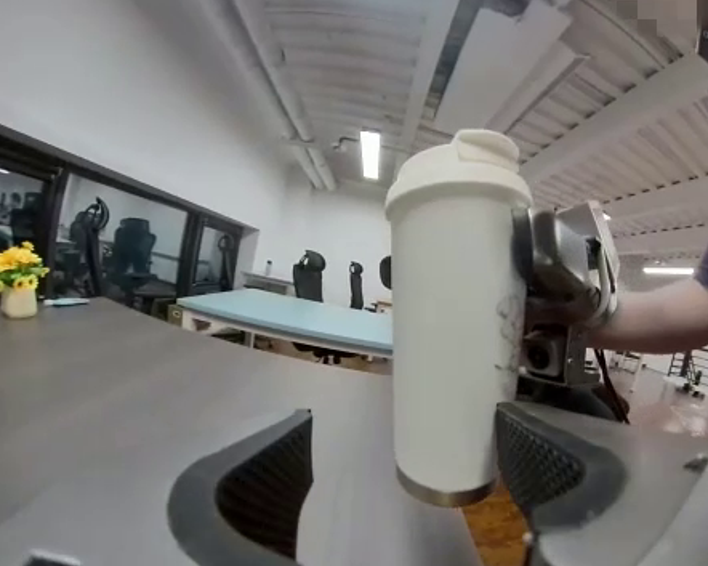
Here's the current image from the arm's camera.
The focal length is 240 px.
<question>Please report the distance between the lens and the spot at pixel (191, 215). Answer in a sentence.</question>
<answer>The distance between the lens and the spot at pixel (191, 215) is 2.493 m.</answer>
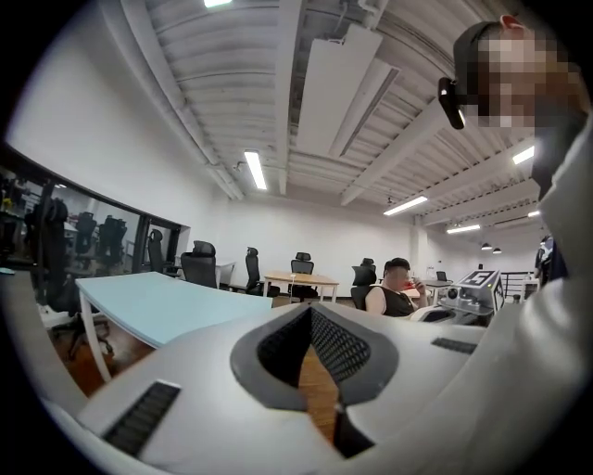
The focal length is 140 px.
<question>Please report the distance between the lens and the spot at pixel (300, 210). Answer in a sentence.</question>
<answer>The distance between the lens and the spot at pixel (300, 210) is 3.550 m.</answer>
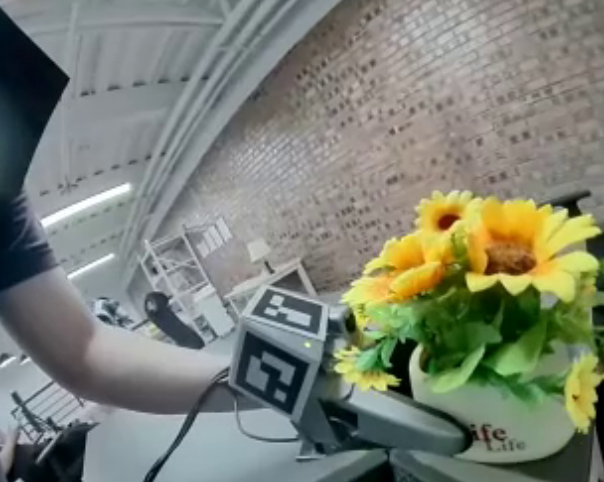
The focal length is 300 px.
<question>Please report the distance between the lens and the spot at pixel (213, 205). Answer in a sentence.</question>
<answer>The distance between the lens and the spot at pixel (213, 205) is 3.950 m.</answer>
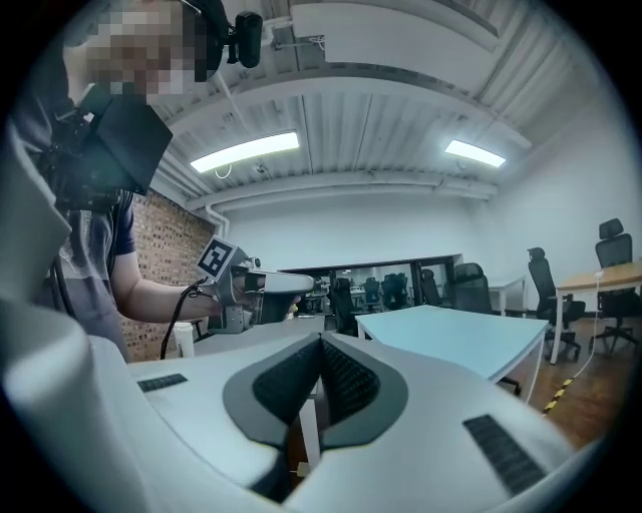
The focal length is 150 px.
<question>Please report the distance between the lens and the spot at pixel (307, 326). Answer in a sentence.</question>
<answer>The distance between the lens and the spot at pixel (307, 326) is 1.208 m.</answer>
